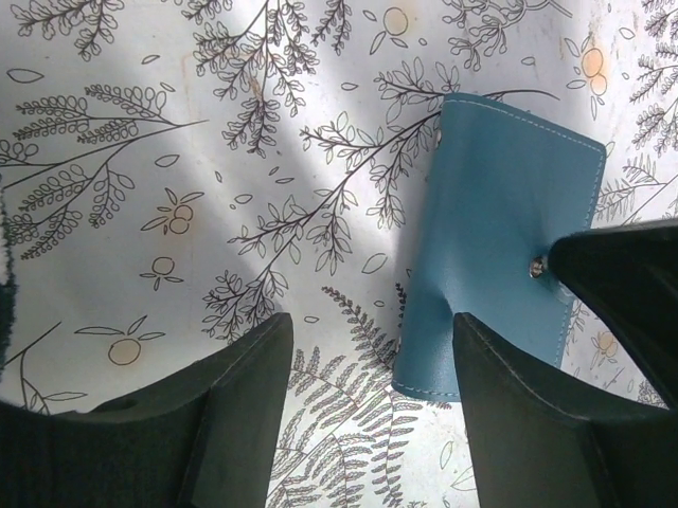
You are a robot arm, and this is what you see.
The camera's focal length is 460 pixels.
distance camera the spot at (x=190, y=153)
In cm, please. A rough figure will do. Say it as you would aloud. Answer: fourteen centimetres
What's the distance to the spot at (x=156, y=249) from the camera position? In cm, please. A rough figure will do. Say it as you would aloud. Answer: fourteen centimetres
How far off is the spot at (x=7, y=128) from whoever took this picture? In cm, please. A rough figure will do. Say it as you would aloud. Answer: twelve centimetres
Compute the norm of the vector from the spot at (x=7, y=128) to the spot at (x=140, y=235). In cm, please. A rough figure will do. Say it as you would aloud. Answer: four centimetres
Find the distance between the spot at (x=422, y=404) and the camera. In cm, please. A rough figure will do. Say it as you would aloud. Answer: eighteen centimetres
Check whether the spot at (x=668, y=98) lies at a greater depth than the spot at (x=596, y=297). (Y/N) Answer: Y
What's the distance from my viewpoint to the spot at (x=140, y=235)? In cm, please. A rough figure will do. Say it as you would aloud. Answer: fourteen centimetres
